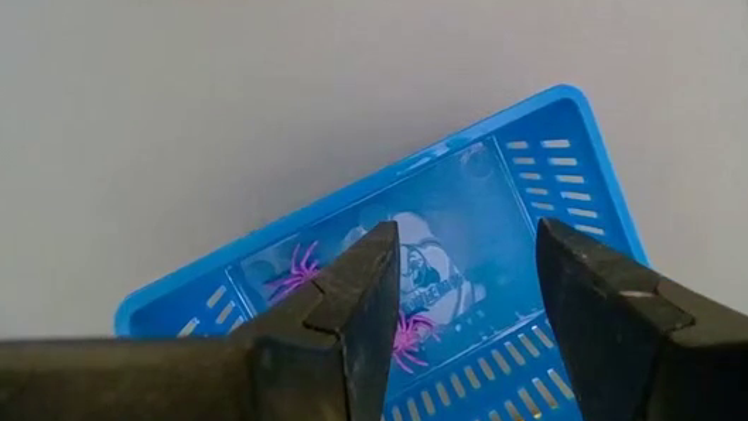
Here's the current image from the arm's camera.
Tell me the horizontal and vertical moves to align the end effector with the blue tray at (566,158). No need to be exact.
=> 40 mm to the right, 3 mm up.
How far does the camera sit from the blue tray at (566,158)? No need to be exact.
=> About 161 mm.
